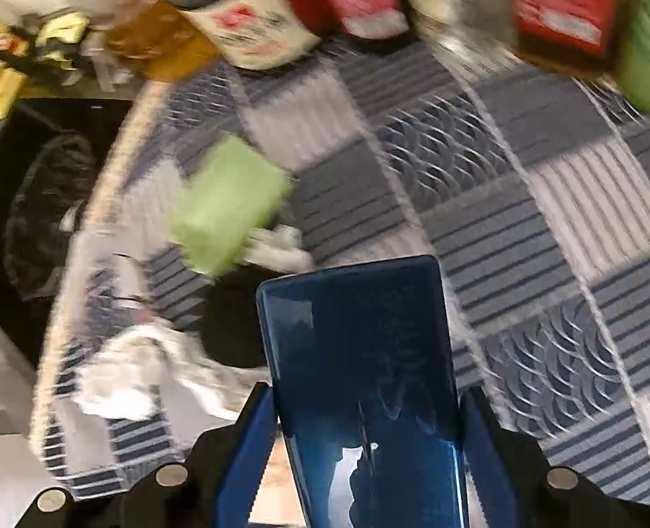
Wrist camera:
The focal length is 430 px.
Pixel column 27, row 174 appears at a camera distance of 56.5 centimetres.
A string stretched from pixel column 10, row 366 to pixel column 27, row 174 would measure 33.4 centimetres.
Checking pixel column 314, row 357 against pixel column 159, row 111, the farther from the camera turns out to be pixel column 159, row 111.
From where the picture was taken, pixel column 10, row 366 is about 39.5 centimetres away.
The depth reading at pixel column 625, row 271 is 21.1 centimetres.
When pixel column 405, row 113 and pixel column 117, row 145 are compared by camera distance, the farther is pixel column 117, row 145.
